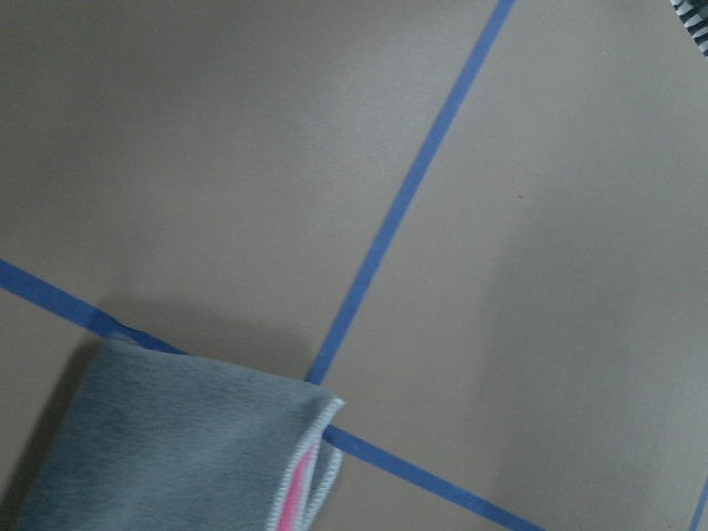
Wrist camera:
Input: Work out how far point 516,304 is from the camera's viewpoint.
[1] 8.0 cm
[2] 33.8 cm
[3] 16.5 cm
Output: [2]
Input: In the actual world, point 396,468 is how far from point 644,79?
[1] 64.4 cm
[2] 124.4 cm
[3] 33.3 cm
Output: [3]
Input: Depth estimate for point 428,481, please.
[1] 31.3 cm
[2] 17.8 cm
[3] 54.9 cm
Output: [1]
